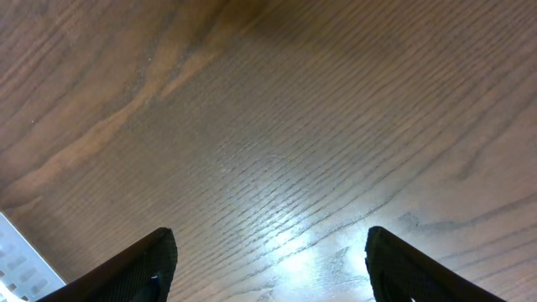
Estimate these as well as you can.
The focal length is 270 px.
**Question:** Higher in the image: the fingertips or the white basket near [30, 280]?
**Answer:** In the image, the fingertips appear higher than the white basket near [30, 280].

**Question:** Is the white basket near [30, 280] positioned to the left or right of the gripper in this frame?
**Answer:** Left.

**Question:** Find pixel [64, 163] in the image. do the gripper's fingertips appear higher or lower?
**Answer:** The gripper's fingertips are lower in the image.

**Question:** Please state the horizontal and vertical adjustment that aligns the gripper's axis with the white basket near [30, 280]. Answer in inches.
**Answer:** It's 8.6 inches left and 5.6 inches down in the gripper's frame.

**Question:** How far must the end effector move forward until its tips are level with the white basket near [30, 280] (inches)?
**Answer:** Looks like 4.1 inches.

